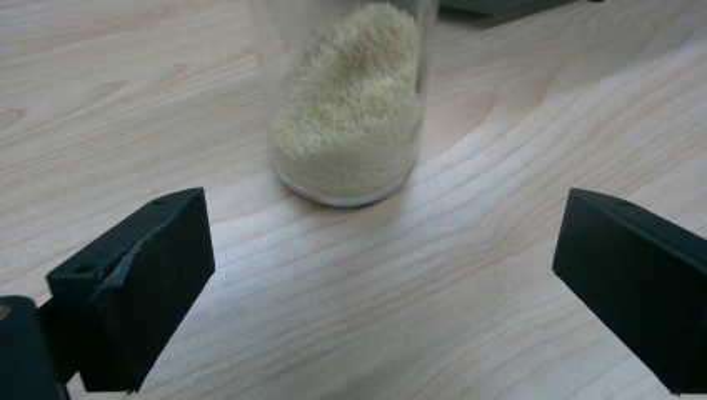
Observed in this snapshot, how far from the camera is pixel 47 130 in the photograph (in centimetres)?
19.5

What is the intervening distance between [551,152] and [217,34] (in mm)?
216

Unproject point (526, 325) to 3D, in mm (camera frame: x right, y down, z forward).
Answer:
(72, 52, 150)

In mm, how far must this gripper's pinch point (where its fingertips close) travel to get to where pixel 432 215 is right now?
68

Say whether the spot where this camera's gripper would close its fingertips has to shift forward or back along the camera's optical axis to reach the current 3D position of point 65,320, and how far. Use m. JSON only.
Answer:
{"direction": "back", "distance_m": 0.054}

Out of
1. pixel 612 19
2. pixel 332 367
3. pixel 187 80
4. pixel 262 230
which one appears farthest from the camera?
pixel 612 19

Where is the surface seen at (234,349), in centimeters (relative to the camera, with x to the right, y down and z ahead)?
(-4.8, 6.0, 14.5)

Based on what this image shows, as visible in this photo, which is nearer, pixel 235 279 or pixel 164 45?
pixel 235 279

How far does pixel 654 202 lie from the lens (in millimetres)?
180

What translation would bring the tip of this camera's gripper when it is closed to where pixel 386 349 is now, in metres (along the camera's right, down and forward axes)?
(0.003, 0.058, 0.033)

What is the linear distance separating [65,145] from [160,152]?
2.03 inches

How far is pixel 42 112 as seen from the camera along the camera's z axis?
20.1 centimetres

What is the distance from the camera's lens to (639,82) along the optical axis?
0.724 ft

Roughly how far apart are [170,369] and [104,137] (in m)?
0.129

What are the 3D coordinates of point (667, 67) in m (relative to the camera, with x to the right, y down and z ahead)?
(0.199, -0.084, 0.228)

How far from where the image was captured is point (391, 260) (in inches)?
6.38

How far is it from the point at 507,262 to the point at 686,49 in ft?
0.690

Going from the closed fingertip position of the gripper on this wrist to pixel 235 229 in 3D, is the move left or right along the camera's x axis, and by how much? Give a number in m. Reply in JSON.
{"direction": "left", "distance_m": 0.065}

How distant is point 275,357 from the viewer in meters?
0.143

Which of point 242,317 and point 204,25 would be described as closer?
point 242,317

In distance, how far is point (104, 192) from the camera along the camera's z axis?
17.6cm

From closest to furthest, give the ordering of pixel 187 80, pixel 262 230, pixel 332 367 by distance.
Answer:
pixel 332 367 → pixel 262 230 → pixel 187 80

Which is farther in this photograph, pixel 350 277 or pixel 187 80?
pixel 187 80

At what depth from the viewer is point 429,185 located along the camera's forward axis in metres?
0.181

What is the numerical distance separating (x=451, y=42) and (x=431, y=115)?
0.070 m

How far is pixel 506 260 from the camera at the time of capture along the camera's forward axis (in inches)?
6.41

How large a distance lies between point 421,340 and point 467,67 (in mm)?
166
